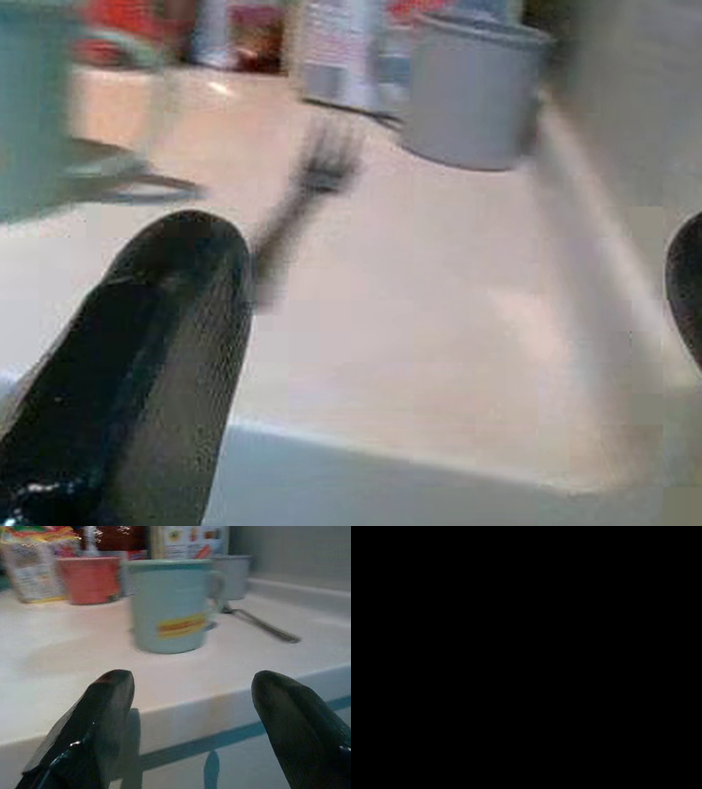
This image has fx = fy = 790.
How much greater is the camera distance to the surface at [381, 100] than to the surface at [541, 482]? (Unit: cm)
Answer: Relative to the surface at [541, 482], the surface at [381, 100] is further back by 32.6 cm.
Which has the lower depth value, the grey cup at [466, 88] or the fork at [299, 184]?
Answer: Of the grey cup at [466, 88] and the fork at [299, 184], the one in front from the camera's view is the fork.
Could you estimate how far the surface at [228, 78] is from the camera? (Unit: cm)
Answer: The distance from the camera to the surface at [228, 78] comes out to 57.3 cm.
Which of the two, the surface at [25, 25] or the surface at [521, 238], is further from the camera?
Answer: Seen from the camera, of the surface at [25, 25] and the surface at [521, 238] the further one is the surface at [521, 238].
What's the range from the camera to the surface at [232, 88]? (Unit: cm)
Answer: The z-distance from the camera to the surface at [232, 88] is 55.1 cm.
Find the depth of the surface at [235, 195]. (Unit: cm)
Answer: In camera coordinates, the surface at [235, 195] has a depth of 35.4 cm.
What's the as-the-crow-flies distance from the grey cup at [466, 88] to the surface at [381, 100]? (Unit: cm)
Answer: The 3D distance between the grey cup at [466, 88] and the surface at [381, 100] comes to 9.6 cm.
I'm wondering how far the fork at [299, 184] is from the surface at [25, 25]. (Unit: cm)
Answer: The segment joining the surface at [25, 25] and the fork at [299, 184] has a length of 15.4 cm.
